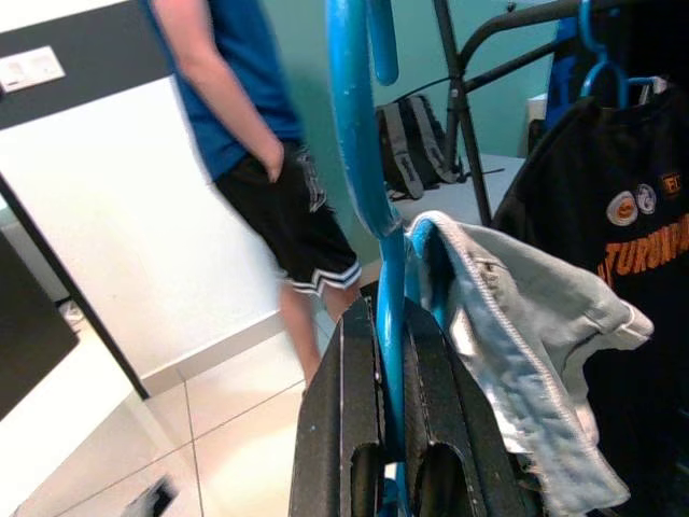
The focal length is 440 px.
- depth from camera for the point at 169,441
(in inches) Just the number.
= 50.5
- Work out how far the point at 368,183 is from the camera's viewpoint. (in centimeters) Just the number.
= 6.8
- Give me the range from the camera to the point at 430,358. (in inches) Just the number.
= 3.1
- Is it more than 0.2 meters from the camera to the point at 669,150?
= yes
